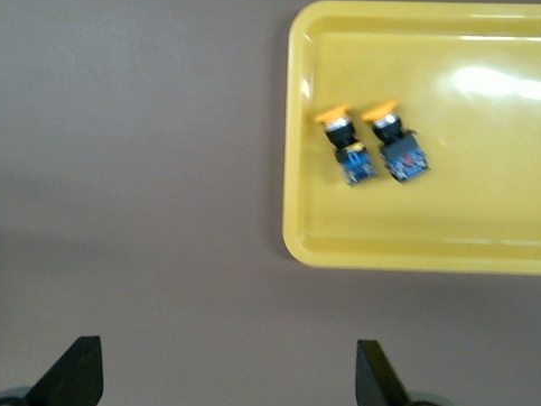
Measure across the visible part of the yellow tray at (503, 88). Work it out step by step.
True size ≈ 26.4 cm
Edges: (448, 270), (453, 4)
Size in the image = √((453 − 448)² + (270 − 4)²) = 266 px
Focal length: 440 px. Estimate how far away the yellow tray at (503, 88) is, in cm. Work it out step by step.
Depth = focal length × true size ÷ size in the image = 440 × 26.4 ÷ 266 = 43.7 cm
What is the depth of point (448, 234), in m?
0.47
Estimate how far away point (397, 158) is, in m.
0.43
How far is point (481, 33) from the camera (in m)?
0.43
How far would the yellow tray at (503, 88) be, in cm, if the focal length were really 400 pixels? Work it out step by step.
Depth = focal length × true size ÷ size in the image = 400 × 26.4 ÷ 266 = 39.7 cm
